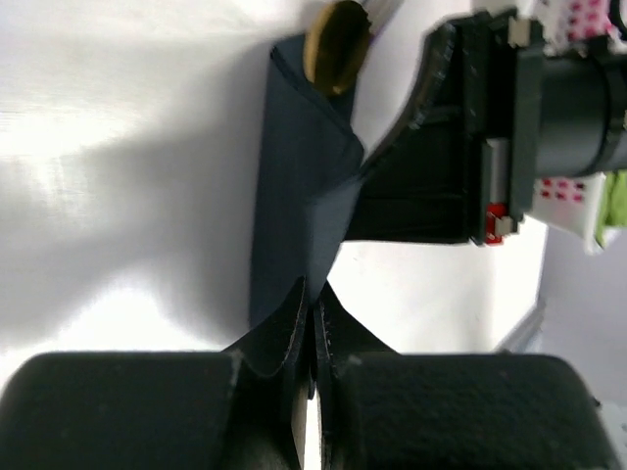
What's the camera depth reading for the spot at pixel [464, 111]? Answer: 0.173 metres
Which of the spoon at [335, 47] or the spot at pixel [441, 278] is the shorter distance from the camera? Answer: the spoon at [335, 47]
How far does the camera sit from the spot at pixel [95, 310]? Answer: 0.153 metres
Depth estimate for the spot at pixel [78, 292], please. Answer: 0.148 metres
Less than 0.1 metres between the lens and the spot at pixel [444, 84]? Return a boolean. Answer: false
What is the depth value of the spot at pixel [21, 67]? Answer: 0.127 metres
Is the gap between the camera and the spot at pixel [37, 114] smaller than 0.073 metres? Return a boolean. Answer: false
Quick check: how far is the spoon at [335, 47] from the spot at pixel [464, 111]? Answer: 0.079 metres
